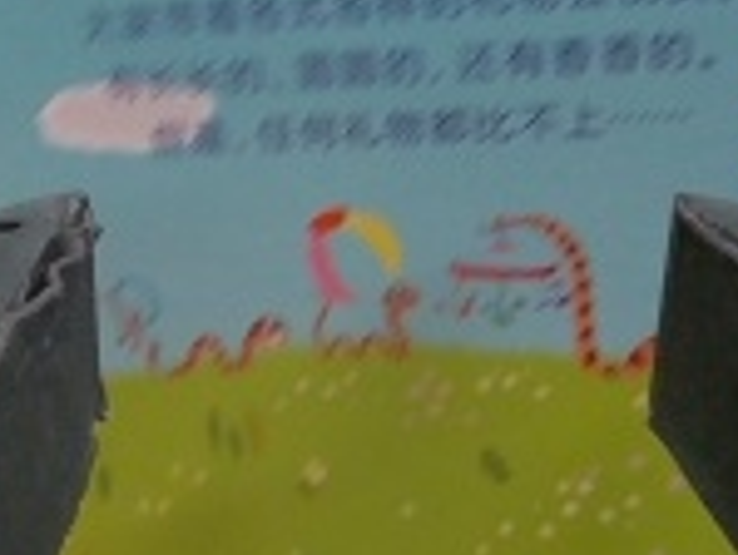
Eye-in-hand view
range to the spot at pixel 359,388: 6 in
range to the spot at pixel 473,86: 5 in
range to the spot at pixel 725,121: 5 in
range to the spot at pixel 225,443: 6 in
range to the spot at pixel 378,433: 6 in
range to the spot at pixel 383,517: 6 in
